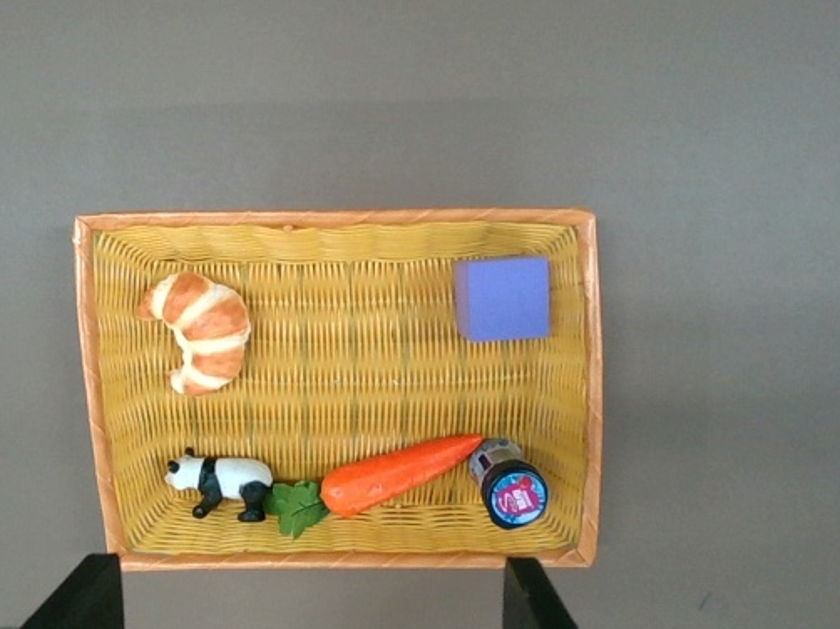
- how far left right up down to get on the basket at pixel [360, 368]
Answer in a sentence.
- In the plane at right angles to the fingers, the tool must move to align with the basket by 16 mm right and 11 mm up.
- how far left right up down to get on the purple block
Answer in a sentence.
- In the plane at right angles to the fingers, the tool must move to align with the purple block by 122 mm right and 76 mm up.
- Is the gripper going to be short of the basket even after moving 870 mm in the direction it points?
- No.
